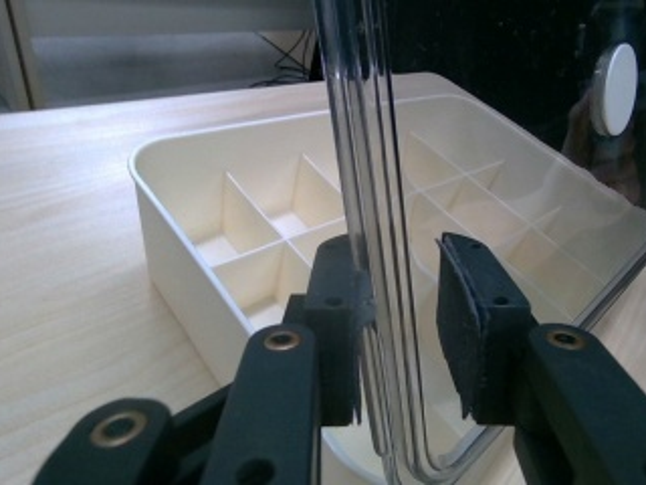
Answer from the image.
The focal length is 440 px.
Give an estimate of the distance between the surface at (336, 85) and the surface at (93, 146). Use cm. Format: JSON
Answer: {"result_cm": 30.4}
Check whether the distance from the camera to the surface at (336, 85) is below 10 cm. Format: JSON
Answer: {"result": true}
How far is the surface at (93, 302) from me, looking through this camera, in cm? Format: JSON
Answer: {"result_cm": 24.1}
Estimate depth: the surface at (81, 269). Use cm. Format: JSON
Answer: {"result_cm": 25.4}
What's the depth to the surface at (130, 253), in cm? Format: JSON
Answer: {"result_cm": 26.9}
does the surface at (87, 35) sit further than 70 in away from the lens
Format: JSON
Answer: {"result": false}
